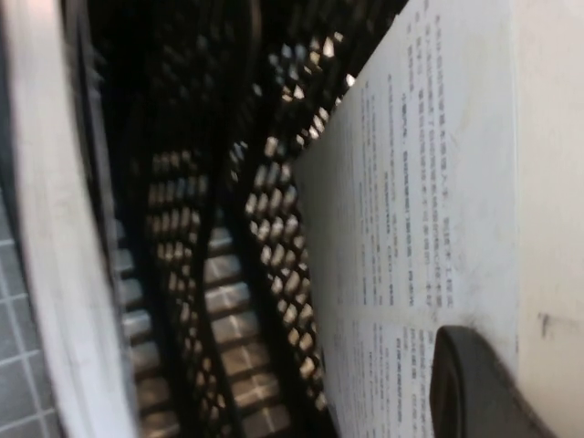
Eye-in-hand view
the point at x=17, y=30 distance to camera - 166 millimeters
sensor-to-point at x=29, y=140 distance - 154 millimeters
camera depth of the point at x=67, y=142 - 158 millimeters
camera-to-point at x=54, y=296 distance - 146 millimeters
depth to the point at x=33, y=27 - 168 millimeters
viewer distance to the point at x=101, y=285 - 151 millimeters
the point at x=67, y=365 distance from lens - 146 millimeters
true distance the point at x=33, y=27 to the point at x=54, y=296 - 83 millimeters
